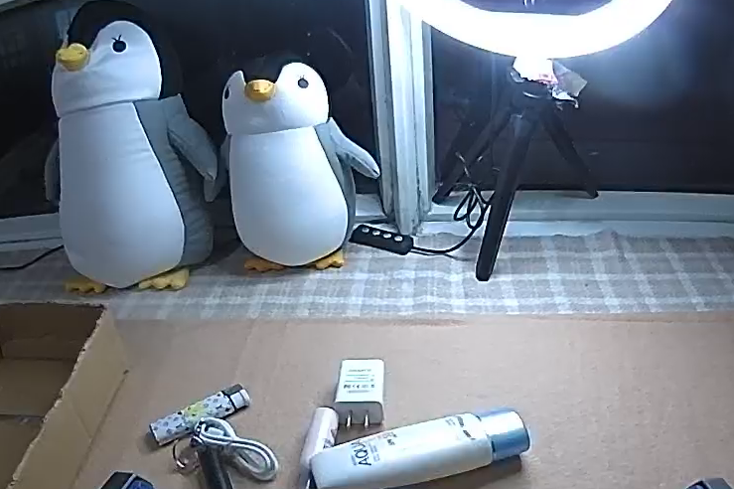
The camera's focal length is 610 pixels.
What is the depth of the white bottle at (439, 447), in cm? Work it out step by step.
Physical span: about 14.5 cm
Edges: (312, 477), (526, 428)
Apparent span = sqrt((526 - 312)^2 + (477 - 428)^2) = 220 px
Depth = focal length * physical span / apparent span = 610 * 14.5 / 220 = 40.2 cm
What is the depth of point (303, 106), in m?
0.540
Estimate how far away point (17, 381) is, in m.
0.483
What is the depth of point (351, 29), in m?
0.596
